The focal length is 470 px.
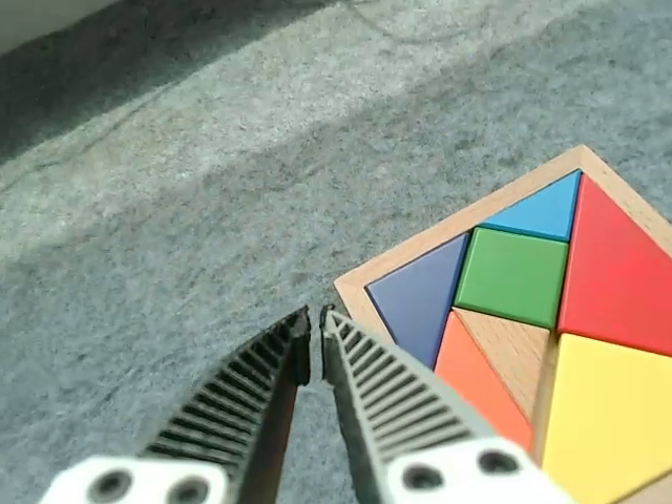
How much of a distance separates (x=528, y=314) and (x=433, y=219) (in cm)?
6.0

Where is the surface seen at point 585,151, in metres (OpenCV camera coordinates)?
(0.104, -0.042, 0.199)

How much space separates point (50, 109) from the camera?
1.048 feet

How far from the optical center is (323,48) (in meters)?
0.28

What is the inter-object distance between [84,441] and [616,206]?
9.40 inches

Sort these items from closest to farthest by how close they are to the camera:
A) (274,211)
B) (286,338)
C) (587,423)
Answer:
(286,338)
(587,423)
(274,211)

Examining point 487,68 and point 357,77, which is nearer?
point 487,68

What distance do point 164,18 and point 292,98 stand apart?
0.465 ft

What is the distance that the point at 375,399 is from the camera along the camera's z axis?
3.65 inches

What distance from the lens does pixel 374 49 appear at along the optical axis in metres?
0.27

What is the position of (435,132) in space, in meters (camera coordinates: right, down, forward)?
(0.049, -0.059, 0.235)

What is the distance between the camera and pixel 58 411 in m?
0.21

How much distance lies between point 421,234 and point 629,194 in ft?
0.27

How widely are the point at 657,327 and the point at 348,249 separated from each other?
0.12 meters

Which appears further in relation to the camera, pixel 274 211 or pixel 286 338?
pixel 274 211

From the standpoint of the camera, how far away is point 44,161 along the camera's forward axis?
0.30m

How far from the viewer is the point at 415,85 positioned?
252 millimetres

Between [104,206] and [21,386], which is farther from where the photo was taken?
[104,206]

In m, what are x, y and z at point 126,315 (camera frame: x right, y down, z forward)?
(-0.100, 0.030, 0.228)

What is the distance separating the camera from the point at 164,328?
22.0 centimetres

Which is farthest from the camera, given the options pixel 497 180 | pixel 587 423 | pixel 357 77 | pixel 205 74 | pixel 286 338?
pixel 205 74

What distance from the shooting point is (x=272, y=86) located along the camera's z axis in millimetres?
278

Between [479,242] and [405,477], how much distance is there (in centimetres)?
13.4
